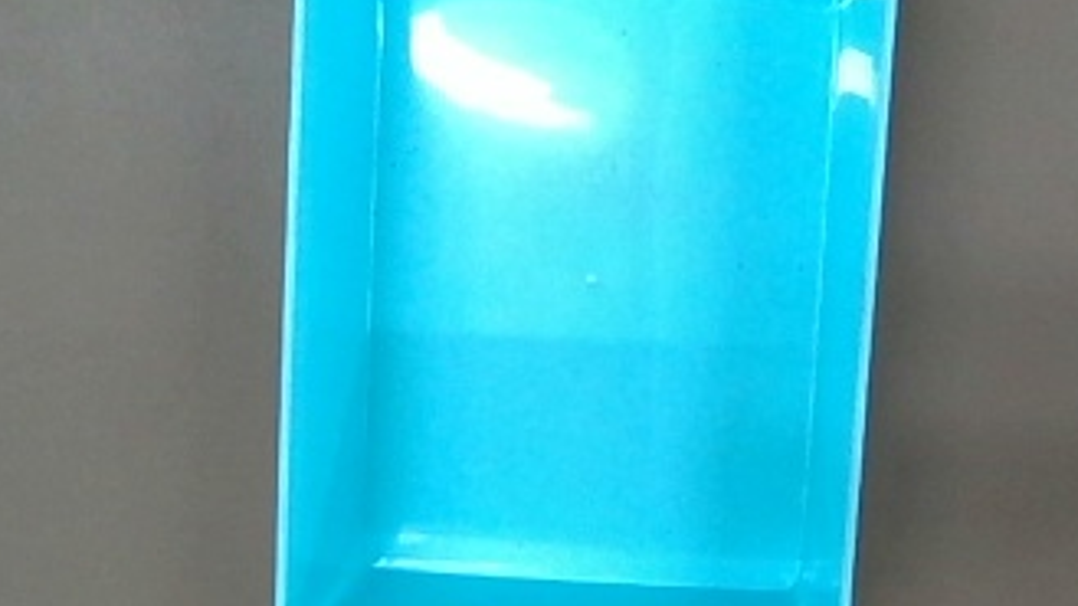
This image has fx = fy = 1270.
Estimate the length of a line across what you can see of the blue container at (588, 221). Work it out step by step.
Actual size ≈ 24.6 cm
Edge pixels: (289, 283), (868, 311)
Apparent size = √((868 - 289)² + (311 - 283)²) = 580 px
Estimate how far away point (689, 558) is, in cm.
63.8
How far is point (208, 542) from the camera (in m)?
0.630
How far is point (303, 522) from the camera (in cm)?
54.5
